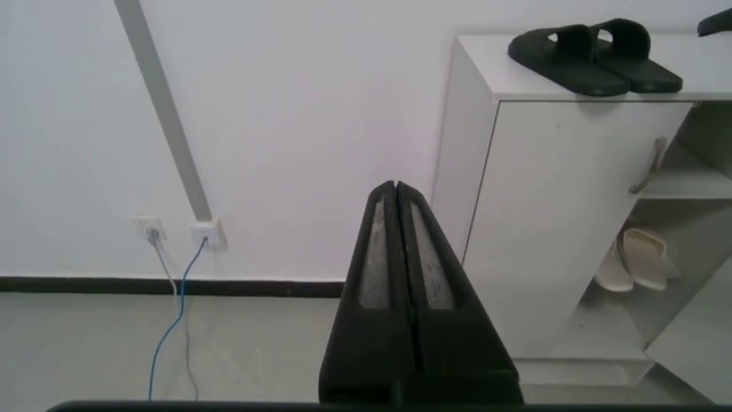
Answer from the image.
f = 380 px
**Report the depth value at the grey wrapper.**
No grey wrapper in view, so I can't say.

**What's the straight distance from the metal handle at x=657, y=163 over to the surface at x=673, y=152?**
approx. 28.4 cm

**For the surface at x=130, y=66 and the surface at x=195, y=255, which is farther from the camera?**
the surface at x=195, y=255

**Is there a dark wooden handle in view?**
no

